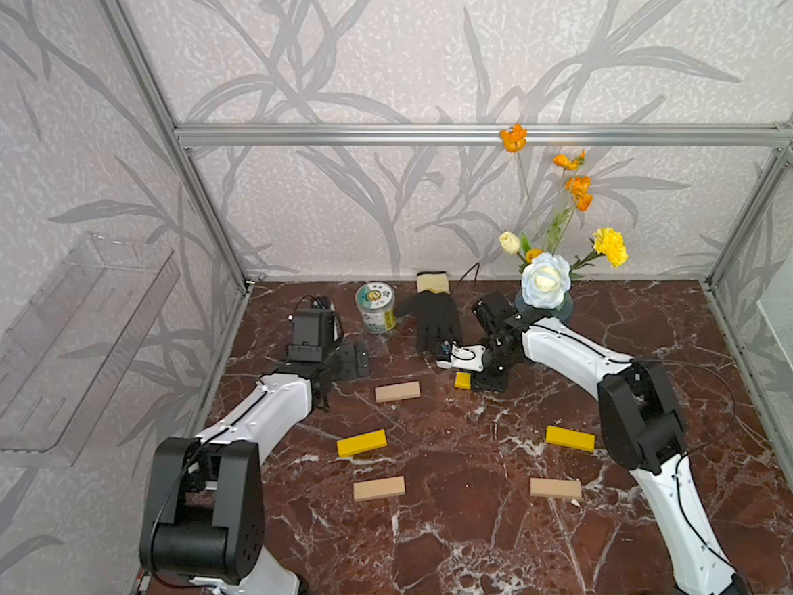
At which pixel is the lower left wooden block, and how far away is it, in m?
(390, 486), 0.892 m
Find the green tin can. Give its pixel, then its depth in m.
(375, 300), 1.085 m
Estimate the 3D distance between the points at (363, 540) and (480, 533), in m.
0.201
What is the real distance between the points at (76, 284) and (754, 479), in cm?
117.6
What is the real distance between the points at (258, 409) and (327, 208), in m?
0.657
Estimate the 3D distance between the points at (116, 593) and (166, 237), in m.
0.635
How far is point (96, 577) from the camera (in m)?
0.785
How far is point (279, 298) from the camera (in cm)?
120.0
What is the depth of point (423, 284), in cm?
121.7
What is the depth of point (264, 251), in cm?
120.6
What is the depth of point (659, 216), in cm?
114.5
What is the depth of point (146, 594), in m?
0.798
